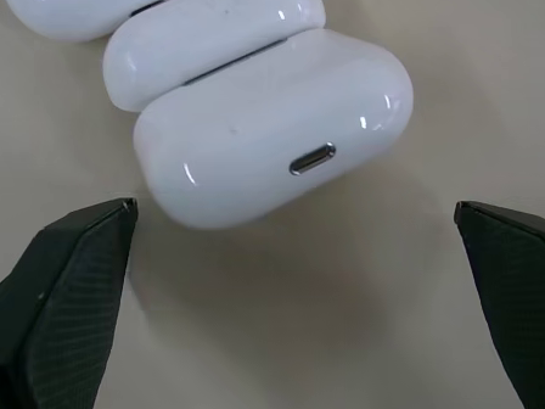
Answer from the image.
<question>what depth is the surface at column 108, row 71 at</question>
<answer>Close to 8.8 cm.</answer>
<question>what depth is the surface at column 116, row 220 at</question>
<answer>Close to 8.1 cm.</answer>
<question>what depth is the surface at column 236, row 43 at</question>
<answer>Close to 8.8 cm.</answer>
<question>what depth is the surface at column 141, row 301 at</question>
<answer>Close to 9.6 cm.</answer>
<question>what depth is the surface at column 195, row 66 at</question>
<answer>Close to 8.8 cm.</answer>
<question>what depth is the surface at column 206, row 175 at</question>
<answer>Close to 8.0 cm.</answer>
